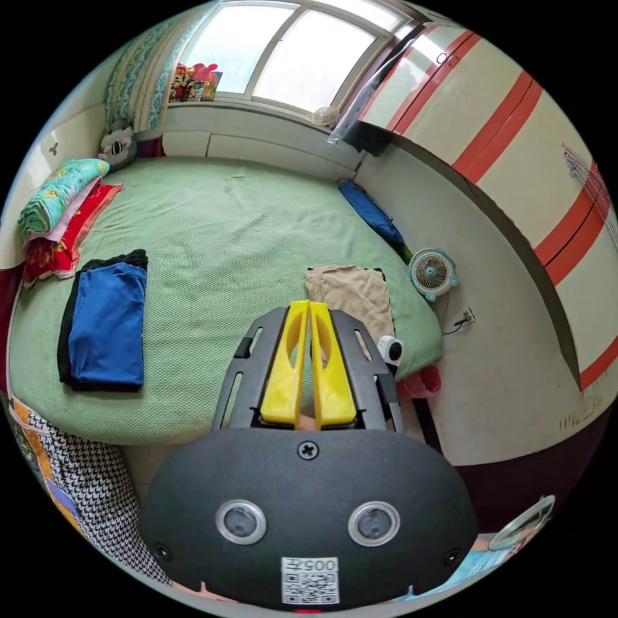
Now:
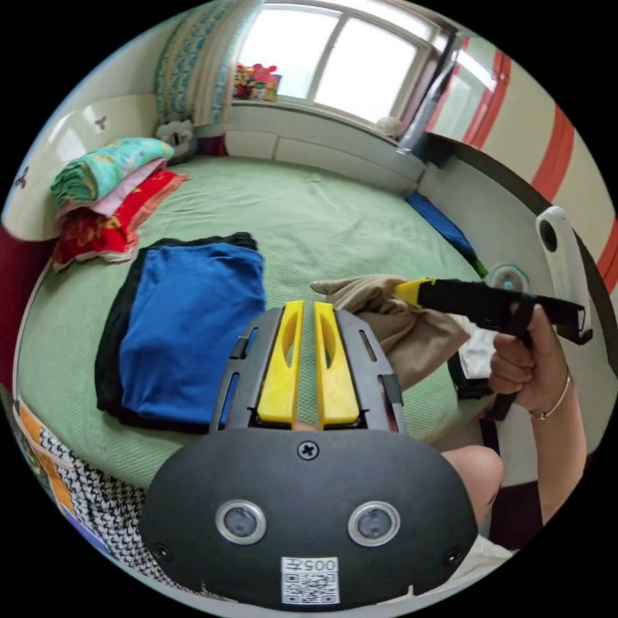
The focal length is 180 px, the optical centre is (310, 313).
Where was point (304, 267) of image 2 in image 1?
[186, 270]
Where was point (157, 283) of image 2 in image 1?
[85, 297]
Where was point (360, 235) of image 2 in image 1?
[253, 232]
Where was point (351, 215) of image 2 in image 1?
[255, 212]
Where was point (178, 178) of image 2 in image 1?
[114, 190]
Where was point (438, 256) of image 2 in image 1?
[346, 244]
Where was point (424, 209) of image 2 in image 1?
[354, 197]
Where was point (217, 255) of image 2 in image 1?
[117, 272]
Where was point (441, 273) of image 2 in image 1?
[340, 262]
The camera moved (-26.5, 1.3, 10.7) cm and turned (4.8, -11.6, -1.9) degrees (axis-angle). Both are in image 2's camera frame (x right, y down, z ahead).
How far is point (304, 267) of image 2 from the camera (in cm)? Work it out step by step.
Match in image 1: (186, 270)
Lens distortion: too large to triangulate
Estimated depth ≈ 44.0 cm
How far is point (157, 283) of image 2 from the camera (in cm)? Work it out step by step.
Match in image 1: (85, 297)
Lens distortion: too large to triangulate
Estimated depth ≈ 23.6 cm
